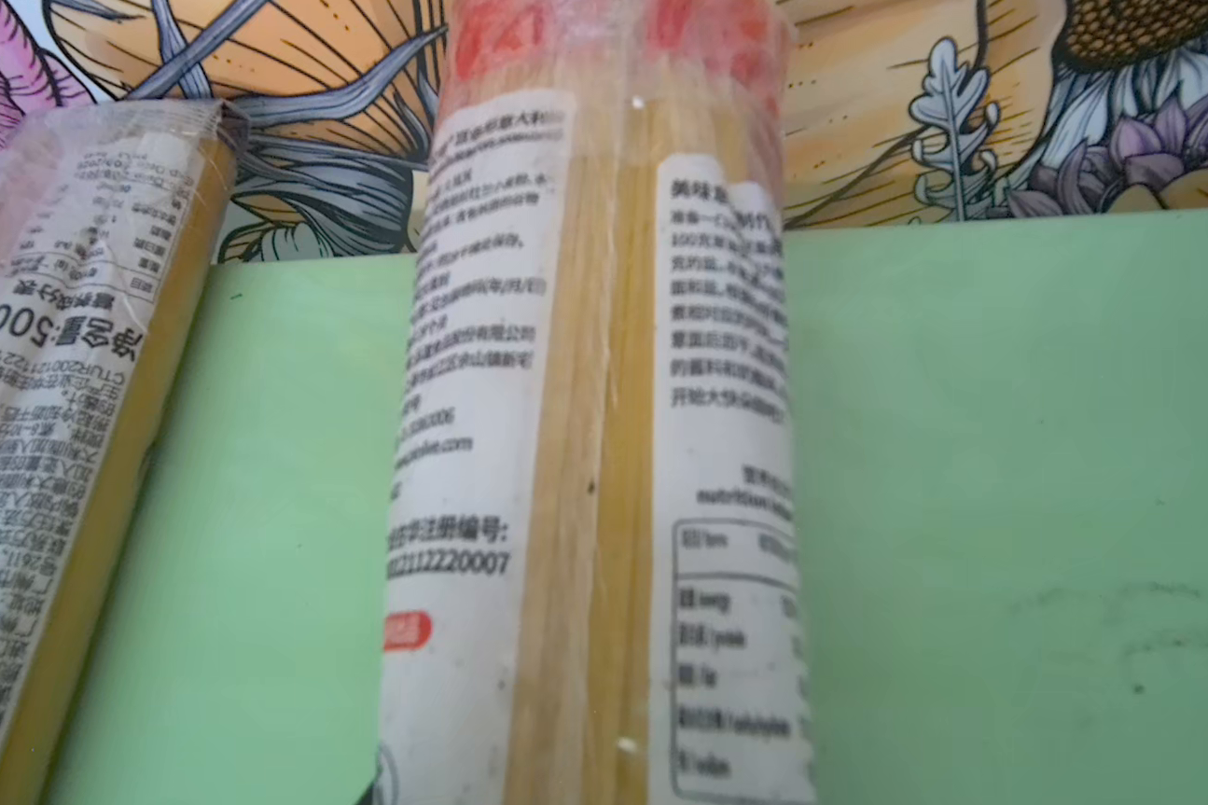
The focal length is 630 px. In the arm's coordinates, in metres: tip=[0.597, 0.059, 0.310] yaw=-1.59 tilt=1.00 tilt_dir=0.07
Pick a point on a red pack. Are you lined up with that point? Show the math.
Red pack: pixel (600, 423)
Going straight down, the gripper lands at: (569, 794)
Error right in the picture ≈ 0.009 m
Error up in the picture ≈ 0.036 m
Picture right, in the arm's axes = (cos(yaw), sin(yaw)) = (cos(-1.59), sin(-1.59)) = (-0.019, -1.000)
Picture up, in the arm's axes = (-sin(yaw), cos(yaw)) = (1.000, -0.019)
Move = error right × picture right + error up × picture up = 0.009 × (-0.019, -1.000) + 0.036 × (1.000, -0.019) = (0.036, -0.010) m
New position = tip + move = (0.597, 0.059) + (0.036, -0.010) = (0.633, 0.049) m
Length of the move = √(0.036² + (-0.010)²) = 0.037 m
Lined up (within 0.02 m)? 0.037 ≥ 0.02, so no
